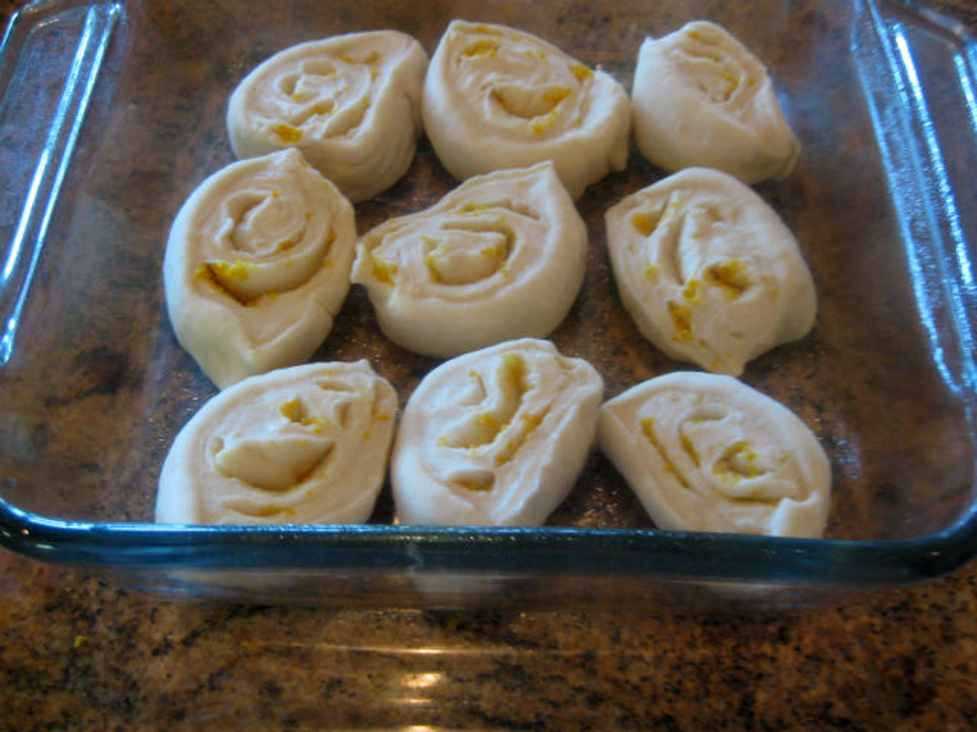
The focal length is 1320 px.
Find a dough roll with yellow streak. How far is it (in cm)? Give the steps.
Location: (284, 449)
Edges: (159, 491), (394, 412)
Apparent span = sqrt((394 - 159)^2 + (491 - 412)^2) = 248 px
Physical span: about 5.7 cm
Depth = focal length * physical span / apparent span = 1320 * 5.7 / 248 = 30.3 cm
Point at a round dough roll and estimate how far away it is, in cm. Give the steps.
Location: (258, 266)
Edges: (216, 382), (298, 153)
Apparent span = sqrt((298 - 216)^2 + (382 - 153)^2) = 243 px
Physical span: about 6.3 cm
Depth = focal length * physical span / apparent span = 1320 * 6.3 / 243 = 34.2 cm
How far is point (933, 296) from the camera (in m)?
0.324
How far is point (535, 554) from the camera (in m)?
0.266
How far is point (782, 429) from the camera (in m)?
0.309
